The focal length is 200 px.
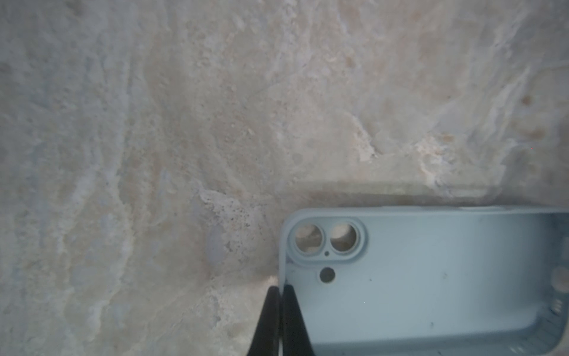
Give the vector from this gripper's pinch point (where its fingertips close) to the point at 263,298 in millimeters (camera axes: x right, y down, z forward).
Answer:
(-8, 10, 17)

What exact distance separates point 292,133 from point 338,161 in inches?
1.01

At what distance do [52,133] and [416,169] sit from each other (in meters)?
0.175

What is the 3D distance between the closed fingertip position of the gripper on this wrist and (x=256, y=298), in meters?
0.022

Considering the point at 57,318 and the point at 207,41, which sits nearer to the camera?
the point at 207,41

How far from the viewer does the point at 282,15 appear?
86 millimetres

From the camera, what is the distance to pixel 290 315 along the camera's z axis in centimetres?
7.3

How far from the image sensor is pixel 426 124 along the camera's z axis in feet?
0.313

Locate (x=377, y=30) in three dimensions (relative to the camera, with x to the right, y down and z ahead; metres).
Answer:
(0.043, -0.063, 0.088)

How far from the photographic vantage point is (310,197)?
0.101 m

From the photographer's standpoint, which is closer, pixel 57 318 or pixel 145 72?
pixel 145 72

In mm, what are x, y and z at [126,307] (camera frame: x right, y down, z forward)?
(-85, 65, 110)

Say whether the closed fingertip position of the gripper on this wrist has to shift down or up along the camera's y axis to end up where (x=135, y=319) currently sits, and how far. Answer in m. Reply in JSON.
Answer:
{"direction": "down", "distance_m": 0.021}

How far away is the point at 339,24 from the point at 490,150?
3.68 inches

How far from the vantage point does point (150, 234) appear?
10.3cm

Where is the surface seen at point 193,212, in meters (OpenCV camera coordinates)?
(-0.044, 0.014, 0.101)

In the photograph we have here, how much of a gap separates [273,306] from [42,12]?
150mm

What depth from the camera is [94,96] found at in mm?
90

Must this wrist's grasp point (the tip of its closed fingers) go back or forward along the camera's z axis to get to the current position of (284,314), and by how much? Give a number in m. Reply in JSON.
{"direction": "back", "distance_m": 0.021}

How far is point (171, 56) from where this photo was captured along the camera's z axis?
0.289ft

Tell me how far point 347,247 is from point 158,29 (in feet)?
0.426

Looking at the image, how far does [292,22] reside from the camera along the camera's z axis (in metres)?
0.087

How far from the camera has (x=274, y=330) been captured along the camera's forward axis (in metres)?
0.067

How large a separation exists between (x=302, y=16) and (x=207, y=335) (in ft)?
0.528
